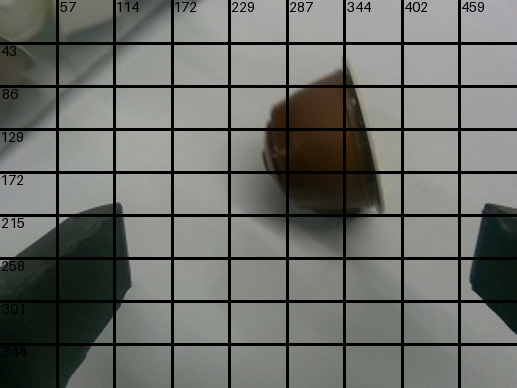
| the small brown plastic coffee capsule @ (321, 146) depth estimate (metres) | 0.104 |
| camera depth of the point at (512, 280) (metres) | 0.073 |
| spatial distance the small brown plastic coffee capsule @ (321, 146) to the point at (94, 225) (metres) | 0.065 |
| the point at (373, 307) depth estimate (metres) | 0.123 |
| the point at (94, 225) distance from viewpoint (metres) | 0.075 |
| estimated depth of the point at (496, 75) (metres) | 0.165 |
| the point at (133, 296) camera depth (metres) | 0.124 |
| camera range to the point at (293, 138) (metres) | 0.108 |
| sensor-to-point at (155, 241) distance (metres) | 0.132 |
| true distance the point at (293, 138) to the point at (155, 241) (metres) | 0.065 |
